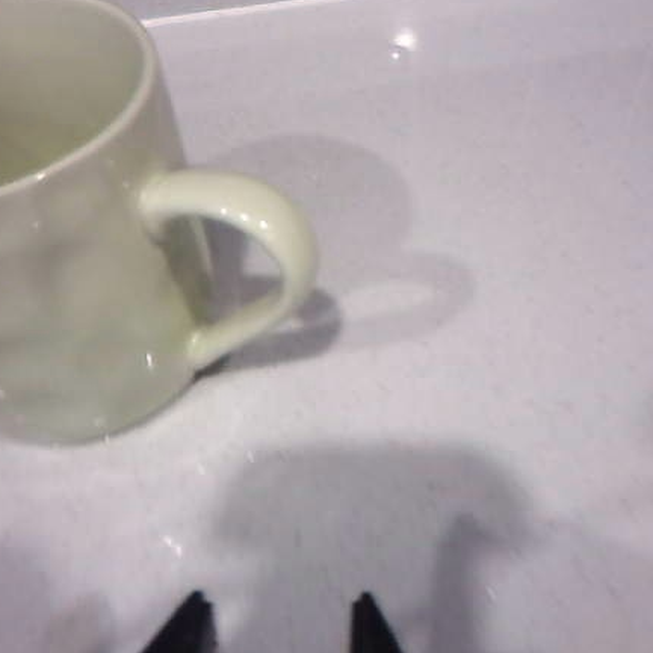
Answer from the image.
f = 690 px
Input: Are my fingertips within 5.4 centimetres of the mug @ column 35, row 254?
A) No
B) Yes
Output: A)
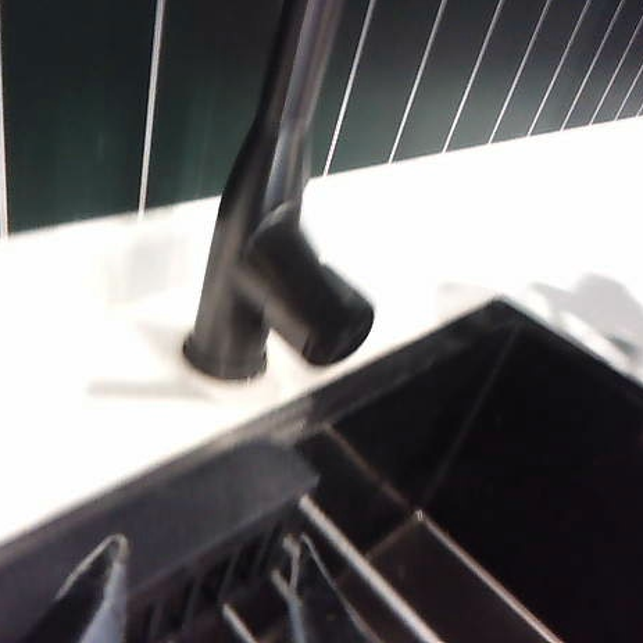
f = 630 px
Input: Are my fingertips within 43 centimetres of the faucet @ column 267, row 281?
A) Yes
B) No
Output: A)
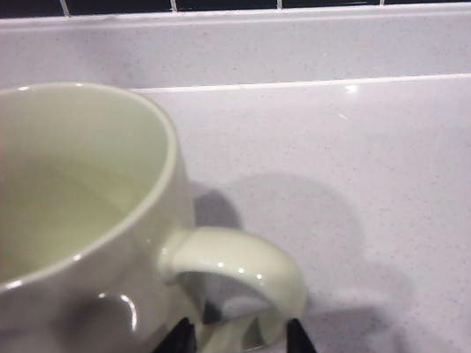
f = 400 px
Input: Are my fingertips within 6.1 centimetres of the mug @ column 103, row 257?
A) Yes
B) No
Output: A)
